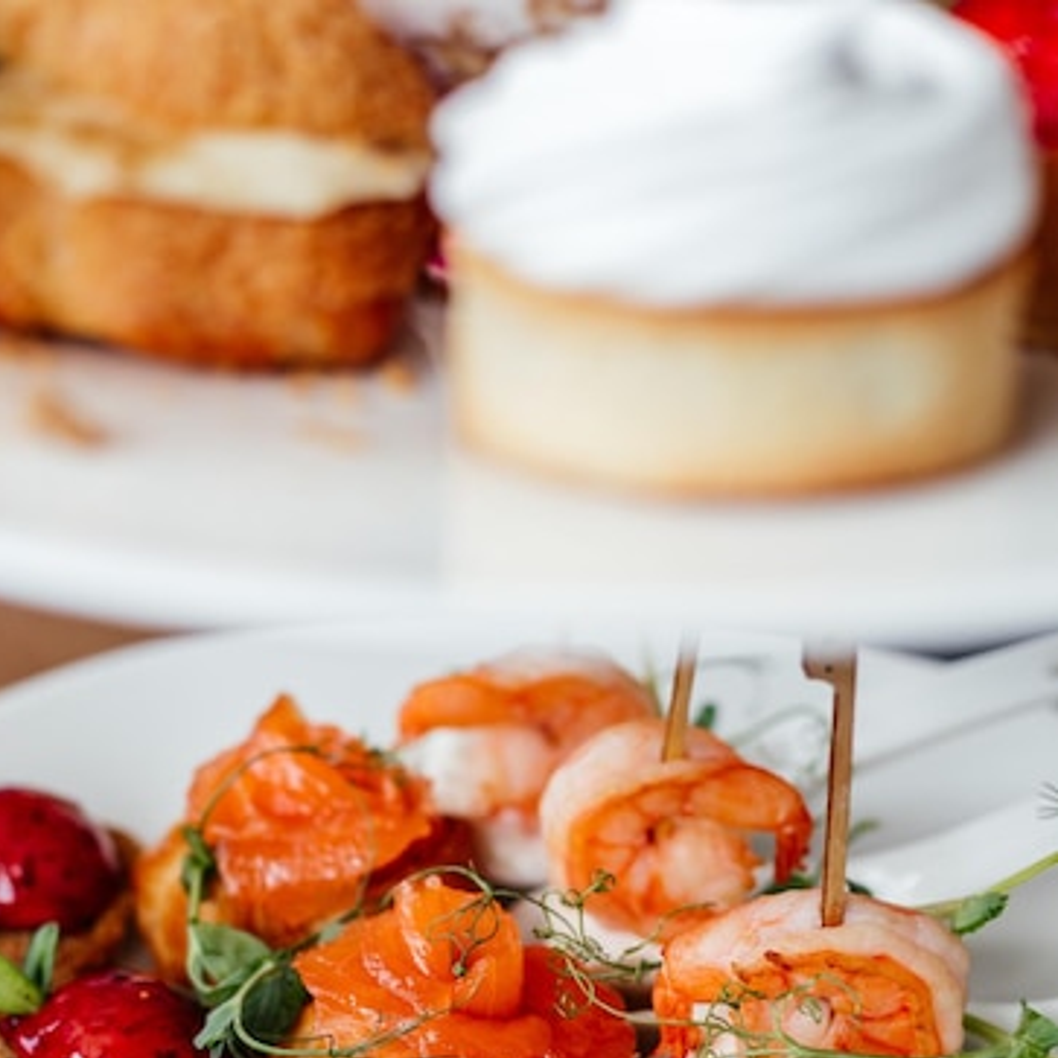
The camera is separated from the shrimp @ <814, 992> by 52.8 cm.
Measured across, the wooden skewer stick @ <837, 776> comes to 0.3 cm.
The camera's distance to the wooden skewer stick @ <837, 776> comes out to 51.8 cm.
